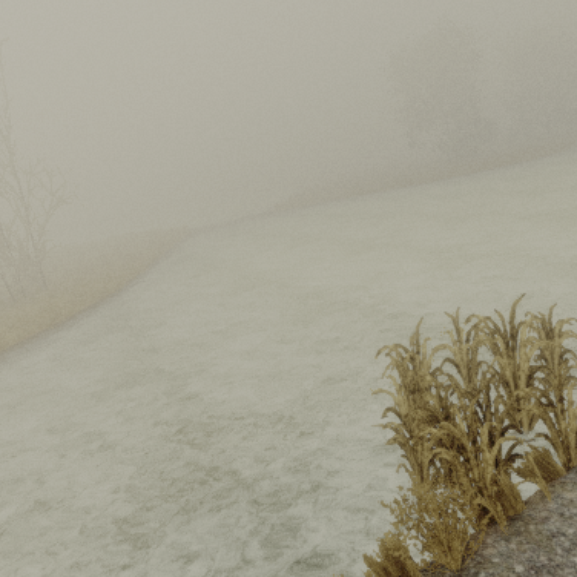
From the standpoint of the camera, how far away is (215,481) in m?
7.23

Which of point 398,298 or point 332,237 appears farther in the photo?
point 332,237

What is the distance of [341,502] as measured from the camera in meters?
6.28

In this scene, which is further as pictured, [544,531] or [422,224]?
[422,224]

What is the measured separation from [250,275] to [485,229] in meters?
9.50

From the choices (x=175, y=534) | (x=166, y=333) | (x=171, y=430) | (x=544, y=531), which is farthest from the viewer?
(x=166, y=333)

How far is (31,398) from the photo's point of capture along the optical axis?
11745 millimetres

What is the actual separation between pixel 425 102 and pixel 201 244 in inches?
951

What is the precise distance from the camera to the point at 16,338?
54.4 ft

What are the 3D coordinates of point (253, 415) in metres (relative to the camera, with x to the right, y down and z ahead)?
(-0.62, 2.22, 8.84)

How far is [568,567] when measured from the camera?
12.9 ft

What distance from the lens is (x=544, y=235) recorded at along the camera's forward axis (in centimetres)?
1669

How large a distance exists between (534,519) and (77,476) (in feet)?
22.1

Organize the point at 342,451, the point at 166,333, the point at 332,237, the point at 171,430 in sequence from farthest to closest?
the point at 332,237, the point at 166,333, the point at 171,430, the point at 342,451

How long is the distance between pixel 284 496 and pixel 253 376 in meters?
3.96

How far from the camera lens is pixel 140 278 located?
2416 centimetres

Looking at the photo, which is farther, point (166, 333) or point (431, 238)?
point (431, 238)

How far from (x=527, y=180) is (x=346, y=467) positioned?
90.8 ft

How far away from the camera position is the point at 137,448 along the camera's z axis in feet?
28.0
